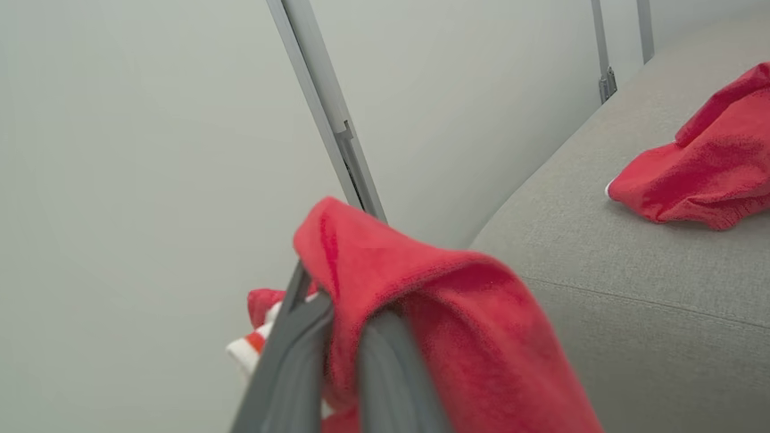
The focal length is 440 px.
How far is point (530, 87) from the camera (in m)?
1.139
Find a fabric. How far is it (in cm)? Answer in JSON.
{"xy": [753, 158], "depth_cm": 36.3}
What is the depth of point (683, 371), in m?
0.371
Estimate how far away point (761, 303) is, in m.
0.337
